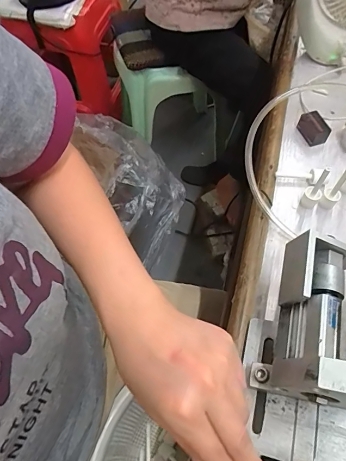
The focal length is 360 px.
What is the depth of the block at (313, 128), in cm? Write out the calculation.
Edge pixels: (303, 113), (323, 143)
Actual size ≈ 4.8 cm
Size in the image = √((323 − 303)² + (143 − 113)²) = 36 px
Distance from the camera = focal length × actual size ÷ size in the image = 360 × 4.8 ÷ 36 = 48.0 cm
